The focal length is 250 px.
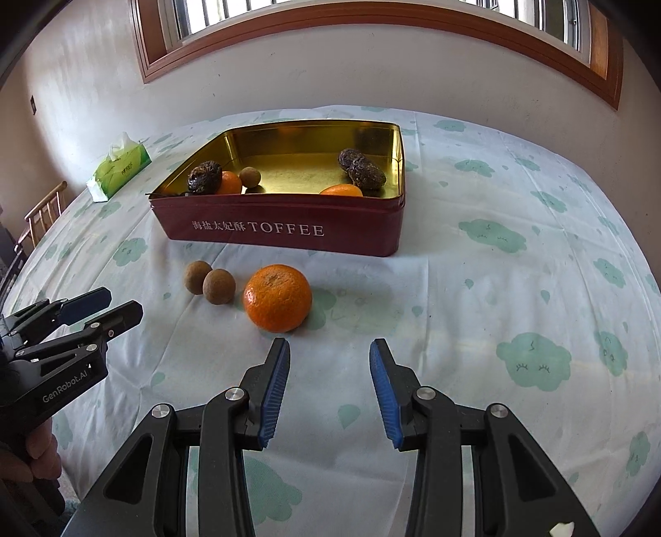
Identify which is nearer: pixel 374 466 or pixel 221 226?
pixel 374 466

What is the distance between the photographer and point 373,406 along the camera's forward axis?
0.12 metres

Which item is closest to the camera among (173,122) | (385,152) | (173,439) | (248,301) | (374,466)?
(173,439)

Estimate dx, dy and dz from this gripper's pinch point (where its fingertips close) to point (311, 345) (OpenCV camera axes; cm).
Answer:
(-1.2, 0.3, 2.2)

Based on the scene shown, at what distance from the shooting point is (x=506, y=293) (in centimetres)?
16.1

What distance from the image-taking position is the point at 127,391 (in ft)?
0.42

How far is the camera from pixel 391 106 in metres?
0.52

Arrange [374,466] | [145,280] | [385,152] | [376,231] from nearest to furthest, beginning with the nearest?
[374,466] < [376,231] < [145,280] < [385,152]

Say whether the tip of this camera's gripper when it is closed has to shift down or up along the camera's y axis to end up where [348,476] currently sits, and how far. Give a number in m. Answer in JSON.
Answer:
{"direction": "down", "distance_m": 0.064}

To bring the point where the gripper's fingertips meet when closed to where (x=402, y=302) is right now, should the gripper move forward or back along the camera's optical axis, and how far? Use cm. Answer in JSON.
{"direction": "forward", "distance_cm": 3.5}

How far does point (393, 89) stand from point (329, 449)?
69.3cm

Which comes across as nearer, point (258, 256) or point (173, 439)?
point (173, 439)

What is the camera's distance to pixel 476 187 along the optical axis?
250 mm

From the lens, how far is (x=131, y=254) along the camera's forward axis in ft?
0.73

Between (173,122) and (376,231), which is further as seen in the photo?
(173,122)

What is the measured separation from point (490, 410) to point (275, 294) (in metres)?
0.12

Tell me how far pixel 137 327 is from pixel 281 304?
0.447ft

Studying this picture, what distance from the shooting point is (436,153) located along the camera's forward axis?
30.5 centimetres

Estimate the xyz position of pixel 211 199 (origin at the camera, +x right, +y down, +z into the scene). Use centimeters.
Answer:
(-9.2, -6.3, 17.6)

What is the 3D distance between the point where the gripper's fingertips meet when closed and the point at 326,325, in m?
0.03

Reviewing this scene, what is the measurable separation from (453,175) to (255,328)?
277 mm

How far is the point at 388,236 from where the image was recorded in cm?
17.6

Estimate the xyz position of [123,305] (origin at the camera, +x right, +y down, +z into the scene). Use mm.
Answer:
(-148, 18, 139)

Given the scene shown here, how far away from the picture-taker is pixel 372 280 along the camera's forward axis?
0.18m

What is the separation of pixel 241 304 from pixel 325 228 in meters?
0.08

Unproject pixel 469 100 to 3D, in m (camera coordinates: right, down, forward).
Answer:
(0.345, -0.443, 0.439)

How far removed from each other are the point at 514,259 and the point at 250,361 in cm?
22.4
